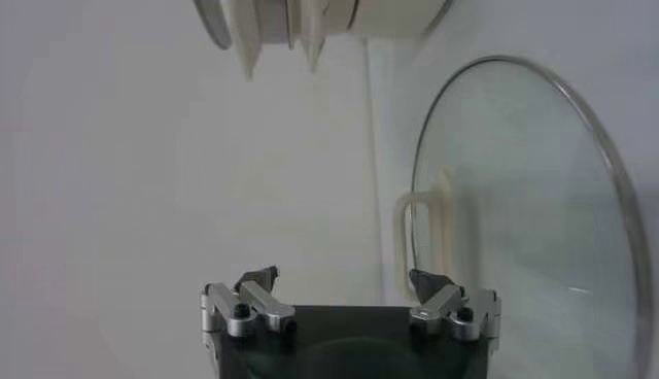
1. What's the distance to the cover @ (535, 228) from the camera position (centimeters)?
21.9 centimeters
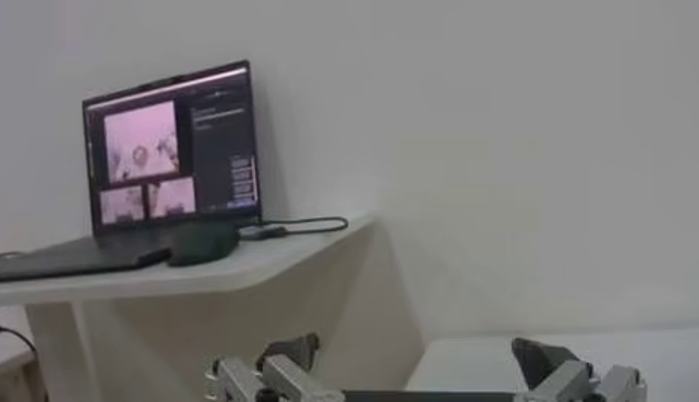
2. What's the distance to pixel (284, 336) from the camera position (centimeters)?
85.9 centimeters
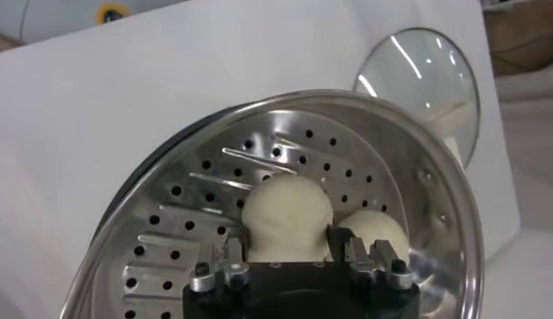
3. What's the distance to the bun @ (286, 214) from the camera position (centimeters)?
21.9 centimeters
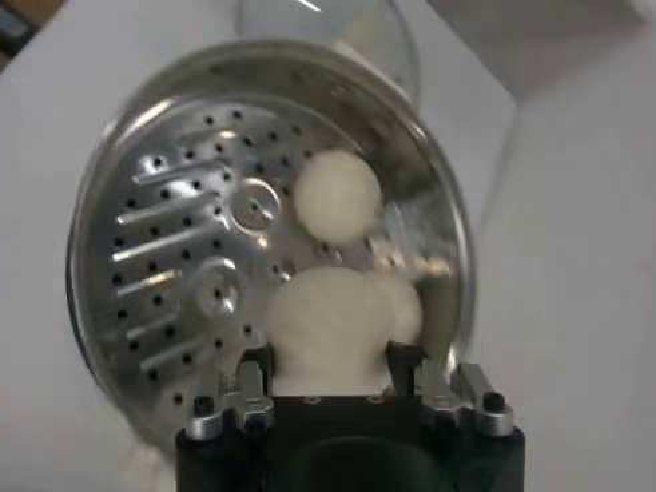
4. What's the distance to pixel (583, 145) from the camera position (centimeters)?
65.1 centimeters
